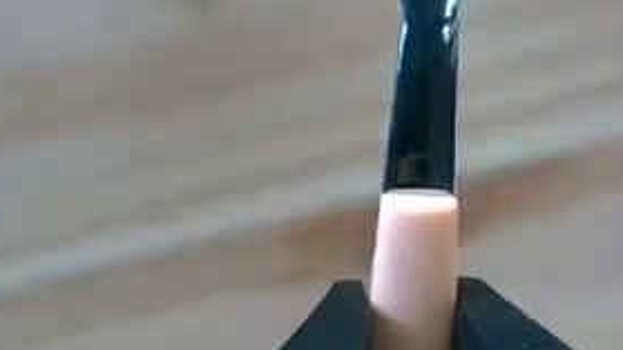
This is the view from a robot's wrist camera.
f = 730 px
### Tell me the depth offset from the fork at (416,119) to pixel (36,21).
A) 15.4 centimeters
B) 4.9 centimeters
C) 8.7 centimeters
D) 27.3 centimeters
B) 4.9 centimeters

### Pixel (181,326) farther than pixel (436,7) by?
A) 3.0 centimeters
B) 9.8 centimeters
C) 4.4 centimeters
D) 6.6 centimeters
D) 6.6 centimeters

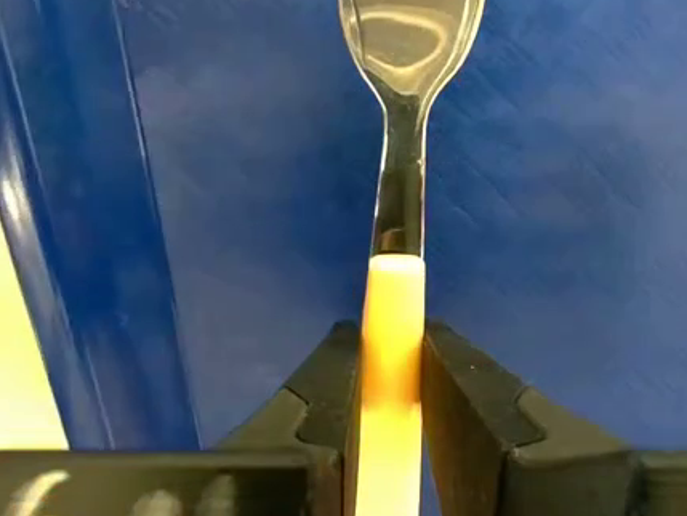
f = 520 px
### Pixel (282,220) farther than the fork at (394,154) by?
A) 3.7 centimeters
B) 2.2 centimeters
B) 2.2 centimeters

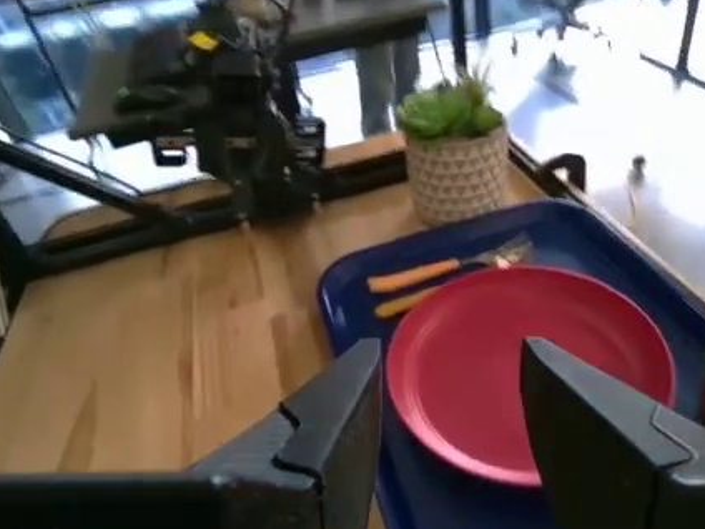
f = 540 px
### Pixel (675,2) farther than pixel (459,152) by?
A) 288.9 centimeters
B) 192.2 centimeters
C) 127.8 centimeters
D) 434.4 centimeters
A) 288.9 centimeters

